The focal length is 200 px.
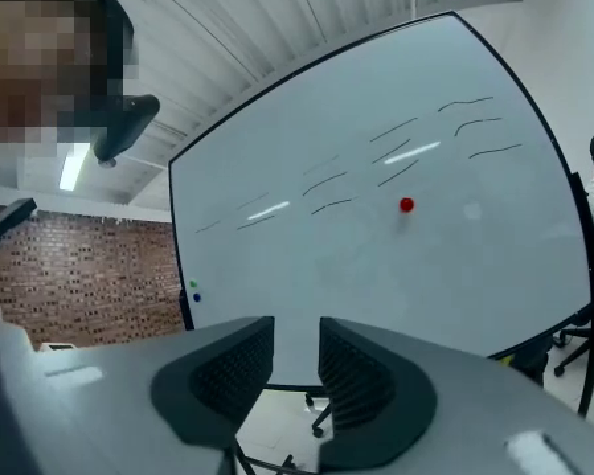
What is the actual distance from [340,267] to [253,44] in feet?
6.277

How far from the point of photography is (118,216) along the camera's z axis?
2.535 metres

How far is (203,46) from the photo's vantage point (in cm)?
110.8

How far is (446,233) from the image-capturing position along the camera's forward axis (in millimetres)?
356

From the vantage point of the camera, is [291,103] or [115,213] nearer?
[291,103]

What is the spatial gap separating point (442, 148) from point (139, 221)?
12.723 ft

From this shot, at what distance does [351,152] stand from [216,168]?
44.6 centimetres

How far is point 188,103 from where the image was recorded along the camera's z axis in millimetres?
1625

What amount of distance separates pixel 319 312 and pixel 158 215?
12.341 ft

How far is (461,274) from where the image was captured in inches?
13.45

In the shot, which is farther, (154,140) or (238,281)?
(154,140)

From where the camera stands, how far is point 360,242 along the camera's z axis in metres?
0.430

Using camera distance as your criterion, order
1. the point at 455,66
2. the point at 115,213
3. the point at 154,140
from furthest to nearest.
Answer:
1. the point at 115,213
2. the point at 154,140
3. the point at 455,66

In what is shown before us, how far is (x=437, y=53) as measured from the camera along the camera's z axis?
33.3cm

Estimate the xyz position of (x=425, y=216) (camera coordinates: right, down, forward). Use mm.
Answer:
(268, -40, 374)

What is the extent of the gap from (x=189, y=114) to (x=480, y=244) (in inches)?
98.18

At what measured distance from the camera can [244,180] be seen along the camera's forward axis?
1.874ft

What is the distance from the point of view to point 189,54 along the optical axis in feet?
3.714

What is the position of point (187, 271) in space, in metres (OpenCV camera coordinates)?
(-0.399, 0.131, 0.675)

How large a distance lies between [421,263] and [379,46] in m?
0.593

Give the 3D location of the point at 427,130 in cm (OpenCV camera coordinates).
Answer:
(29.7, -23.6, 36.5)

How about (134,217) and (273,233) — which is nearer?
(273,233)

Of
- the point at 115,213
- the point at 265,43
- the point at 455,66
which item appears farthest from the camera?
the point at 115,213
